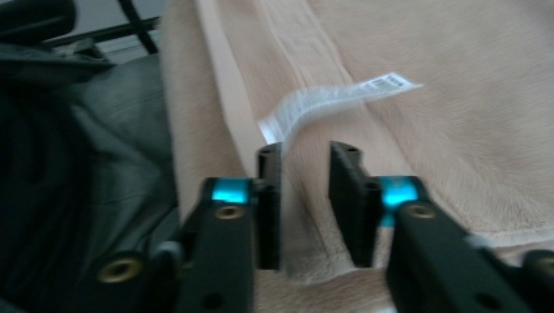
1. Between the spot at (318,148) and the spot at (131,243), which is at greater depth?
The spot at (131,243) is further.
2. farther from camera: the spot at (430,292) than the spot at (269,131)?
no
3. From where this photo was taken, how far away is the spot at (306,137)?
It's about 0.195m away.
4. depth check: the spot at (214,218) vs the spot at (537,72), which is farther
It's the spot at (537,72).
5. What is the distance between the spot at (306,137) and the spot at (214,218), measured point to point?
Somewhere around 0.133m.
6. Distance from the spot at (269,131) to the spot at (318,148)?
About 0.035m, straight-line.
